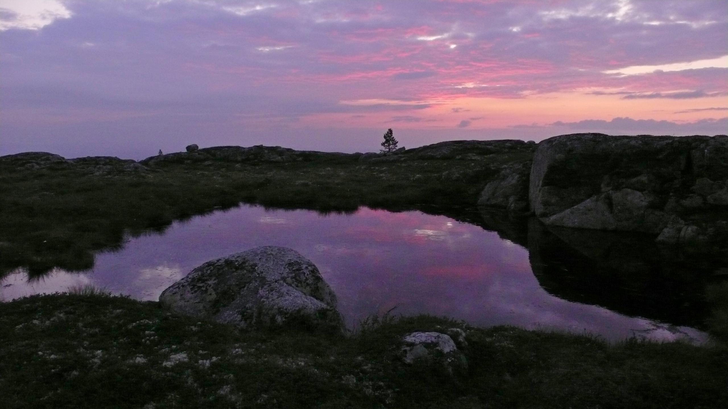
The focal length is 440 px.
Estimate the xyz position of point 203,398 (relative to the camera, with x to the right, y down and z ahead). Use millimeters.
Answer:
(-3350, 4038, 9125)

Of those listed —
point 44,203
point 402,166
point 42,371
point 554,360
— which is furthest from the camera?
point 402,166

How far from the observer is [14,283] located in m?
19.5

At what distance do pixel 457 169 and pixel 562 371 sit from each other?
155ft

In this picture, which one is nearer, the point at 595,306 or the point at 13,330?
the point at 13,330

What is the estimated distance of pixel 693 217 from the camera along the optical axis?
27.0 m

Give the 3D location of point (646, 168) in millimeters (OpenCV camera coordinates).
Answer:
(20502, -2649, 31750)

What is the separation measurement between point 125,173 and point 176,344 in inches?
2318

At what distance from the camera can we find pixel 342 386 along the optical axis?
9875mm

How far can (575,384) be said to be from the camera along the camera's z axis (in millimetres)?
10234

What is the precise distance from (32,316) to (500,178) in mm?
40882

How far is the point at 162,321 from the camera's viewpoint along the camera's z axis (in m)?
12.8

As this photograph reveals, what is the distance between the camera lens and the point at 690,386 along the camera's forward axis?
10.1 meters

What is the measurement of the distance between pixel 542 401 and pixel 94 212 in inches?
1382

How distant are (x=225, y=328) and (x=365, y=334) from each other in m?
4.23

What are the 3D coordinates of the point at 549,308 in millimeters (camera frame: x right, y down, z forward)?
(7306, 4097, 17219)

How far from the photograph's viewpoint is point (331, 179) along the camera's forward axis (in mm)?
59406

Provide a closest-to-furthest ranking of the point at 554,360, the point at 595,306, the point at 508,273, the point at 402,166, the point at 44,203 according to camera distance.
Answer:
the point at 554,360
the point at 595,306
the point at 508,273
the point at 44,203
the point at 402,166

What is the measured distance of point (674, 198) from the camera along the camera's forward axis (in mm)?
29188

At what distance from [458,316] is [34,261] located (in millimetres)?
21203

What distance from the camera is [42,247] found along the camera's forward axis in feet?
80.6

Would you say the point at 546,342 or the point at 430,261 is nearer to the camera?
the point at 546,342

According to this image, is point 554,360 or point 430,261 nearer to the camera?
point 554,360
